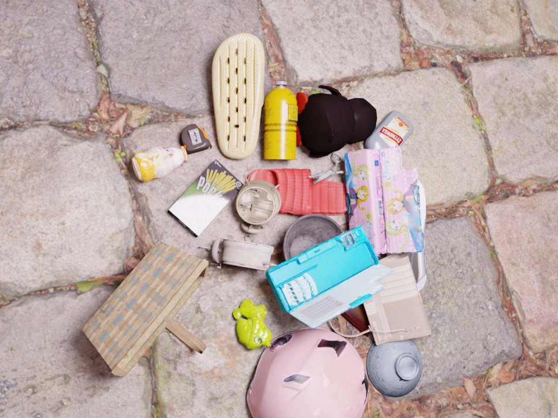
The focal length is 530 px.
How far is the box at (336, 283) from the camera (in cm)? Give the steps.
Endpoints: (279, 305), (376, 255)
Physical size ≈ 21.4 cm
Size in the image = √((376 - 279)² + (305 - 255)²) = 109 px
Distance = focal length · physical size / size in the image = 530 · 21.4 / 109 = 104.1 cm
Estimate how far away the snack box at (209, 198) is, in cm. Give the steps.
Endpoints: (229, 171), (181, 223)
Physical size ≈ 14.7 cm
Size in the image = √((229 - 181)² + (223 - 171)²) = 71 px
Distance = focal length · physical size / size in the image = 530 · 14.7 / 71 = 109.7 cm
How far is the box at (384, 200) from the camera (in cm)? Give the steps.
Endpoints: (384, 148), (384, 254)
Physical size ≈ 22.5 cm
Size in the image = 254 - 148 = 106 px
Distance = focal length · physical size / size in the image = 530 · 22.5 / 106 = 112.5 cm
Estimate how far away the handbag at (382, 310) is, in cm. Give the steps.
Endpoints: (327, 323), (429, 324)
Physical size ≈ 21.7 cm
Size in the image = √((429 - 327)² + (324 - 323)²) = 102 px
Distance = focal length · physical size / size in the image = 530 · 21.7 / 102 = 112.8 cm
